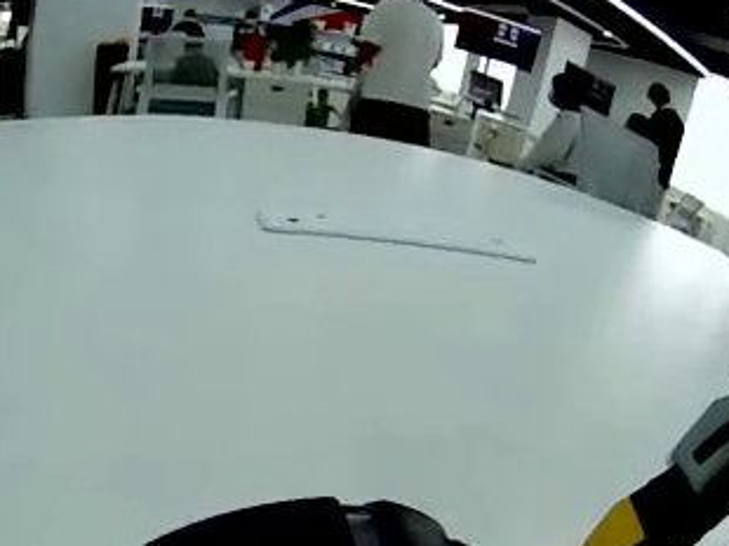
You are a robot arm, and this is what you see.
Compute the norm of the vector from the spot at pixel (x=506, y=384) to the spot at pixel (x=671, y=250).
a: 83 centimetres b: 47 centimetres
a
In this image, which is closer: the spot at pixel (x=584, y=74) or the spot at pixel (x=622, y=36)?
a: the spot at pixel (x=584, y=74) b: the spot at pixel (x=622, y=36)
a
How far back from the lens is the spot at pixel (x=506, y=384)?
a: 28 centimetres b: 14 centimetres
a
